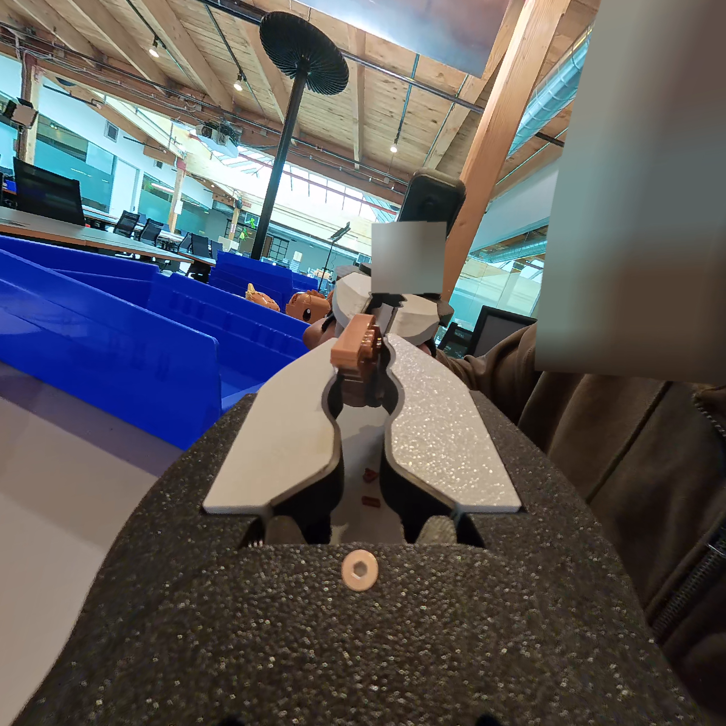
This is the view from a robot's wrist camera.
Please tell me the depth of point column 168, row 512 as seen from the camera. Reply in plain English.
Point column 168, row 512 sits about 0.062m away.
So how far away from us is point column 246, row 348 in this picture? Reply in plain English.
Roughly 0.435m.
Compute the depth of point column 376, row 394 in camera coordinates. Reply in plain English.
About 0.163m from the camera.
